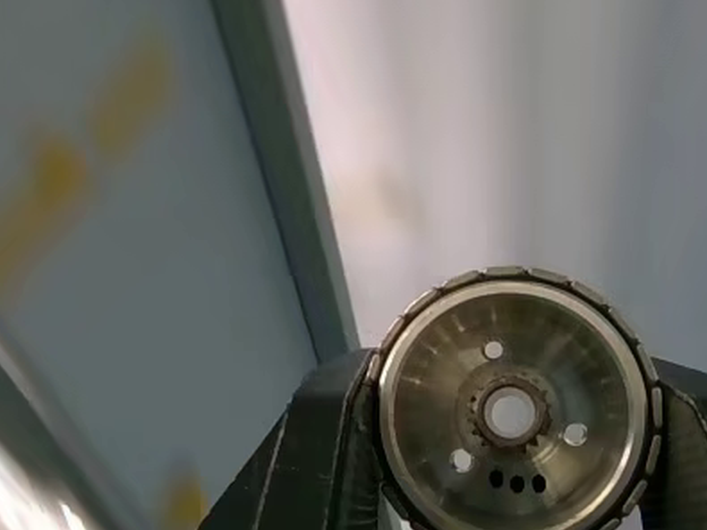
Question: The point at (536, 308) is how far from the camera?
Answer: Close to 8.4 centimeters.

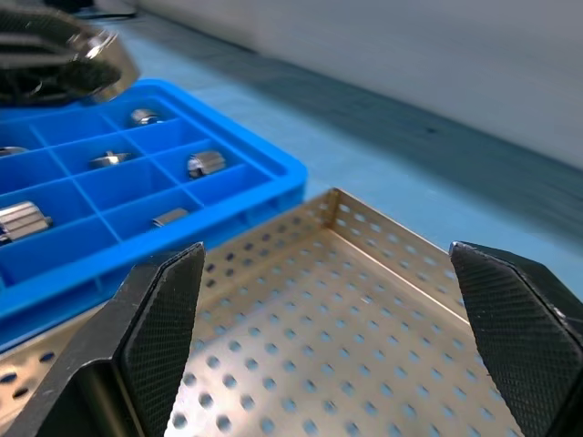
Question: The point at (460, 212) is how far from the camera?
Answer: Close to 31.6 centimeters.

